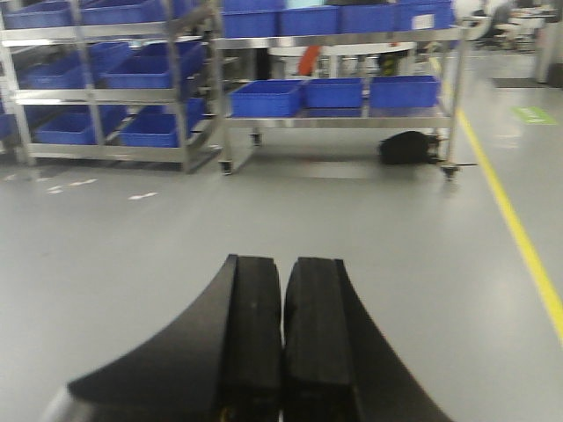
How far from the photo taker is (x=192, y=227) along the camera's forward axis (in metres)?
2.225

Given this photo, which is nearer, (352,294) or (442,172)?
(352,294)

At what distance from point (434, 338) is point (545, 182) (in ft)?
5.285

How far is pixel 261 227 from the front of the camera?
2191 millimetres

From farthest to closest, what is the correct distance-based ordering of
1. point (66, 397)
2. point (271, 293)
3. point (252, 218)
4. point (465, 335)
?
point (252, 218) → point (465, 335) → point (271, 293) → point (66, 397)

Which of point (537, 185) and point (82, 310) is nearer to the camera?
point (82, 310)

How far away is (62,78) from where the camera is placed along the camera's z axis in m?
2.848

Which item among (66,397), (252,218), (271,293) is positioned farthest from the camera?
(252,218)

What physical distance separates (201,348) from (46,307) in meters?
1.924

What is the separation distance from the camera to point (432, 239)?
2.016m

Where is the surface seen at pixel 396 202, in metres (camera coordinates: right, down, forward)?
(0.679, 0.058, 2.375)

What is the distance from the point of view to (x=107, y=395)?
6.0 cm

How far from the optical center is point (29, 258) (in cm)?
207.1

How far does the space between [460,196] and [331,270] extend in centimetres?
252.1

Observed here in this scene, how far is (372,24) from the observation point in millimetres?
2435

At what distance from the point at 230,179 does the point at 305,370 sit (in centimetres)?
273.4

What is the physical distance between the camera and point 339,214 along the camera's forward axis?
2285mm

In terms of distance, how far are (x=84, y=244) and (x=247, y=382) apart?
226.7cm

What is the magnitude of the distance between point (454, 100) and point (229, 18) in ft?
4.624

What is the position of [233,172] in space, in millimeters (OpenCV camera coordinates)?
(-257, -130, 2916)

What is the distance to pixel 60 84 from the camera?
2.894 meters

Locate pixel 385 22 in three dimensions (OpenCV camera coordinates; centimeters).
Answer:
(63.0, -94.1, 242.1)

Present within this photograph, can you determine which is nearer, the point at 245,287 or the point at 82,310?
the point at 245,287
